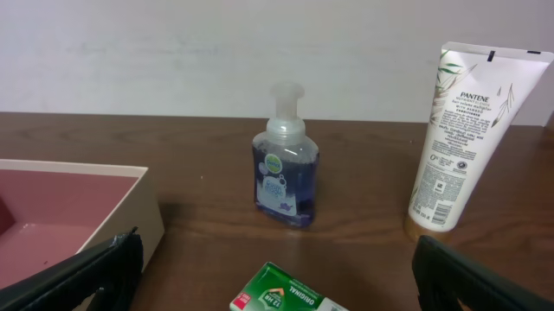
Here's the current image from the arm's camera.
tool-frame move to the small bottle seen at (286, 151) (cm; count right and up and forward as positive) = [1.1, -4.8, 19.6]
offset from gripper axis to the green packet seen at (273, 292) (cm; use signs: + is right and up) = [-0.1, -13.2]
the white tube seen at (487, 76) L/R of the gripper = right
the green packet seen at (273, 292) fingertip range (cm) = 16.2
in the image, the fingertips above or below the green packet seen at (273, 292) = above
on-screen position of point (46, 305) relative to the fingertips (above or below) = below
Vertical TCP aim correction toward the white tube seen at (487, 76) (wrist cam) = up
